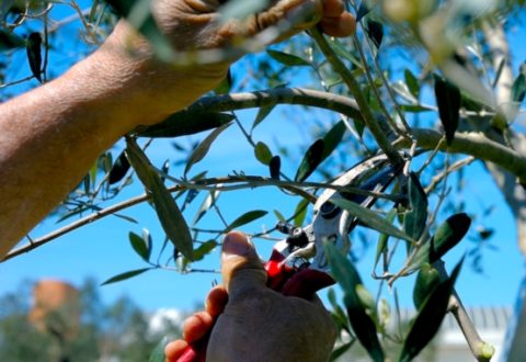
In the depth comparison of the point at [248, 0] and the red handle of shears at [295, 278], the closer one is the point at [248, 0].
Between the point at [437, 49] and the thin twig at [357, 98], the one that lies farther from the camera is the thin twig at [357, 98].
The pruning shears at [326, 229] has a depth from the camera of 863 mm.
Between the point at [477, 143] and the sunlit leaf at [161, 200], the greater distance from the camera belongs to the point at [477, 143].
Relative to the camera, the point at [157, 68] sits at a depth of 757 mm.
The segment joining the point at [157, 68] and the red handle of shears at [295, 278] has a length of 172 mm.
